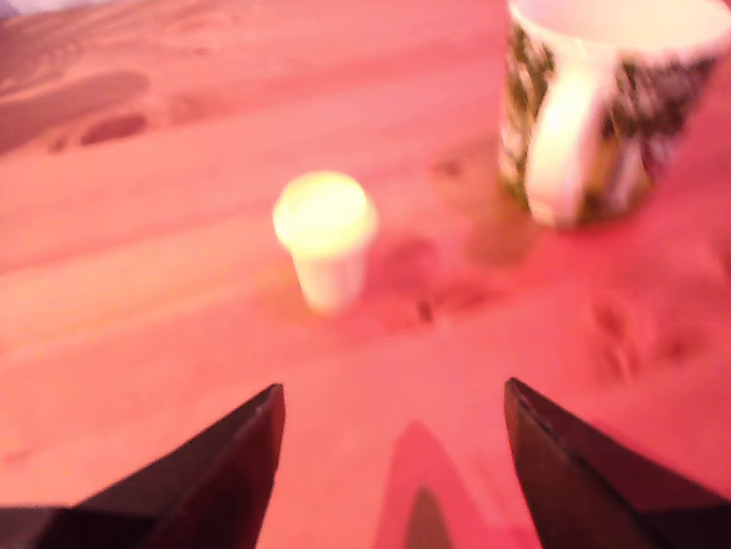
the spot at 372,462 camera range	17.3 centimetres
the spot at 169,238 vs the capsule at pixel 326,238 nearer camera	the capsule at pixel 326,238
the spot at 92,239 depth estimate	25.1 centimetres
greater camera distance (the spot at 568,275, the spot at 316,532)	the spot at 568,275
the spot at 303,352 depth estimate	20.3 centimetres
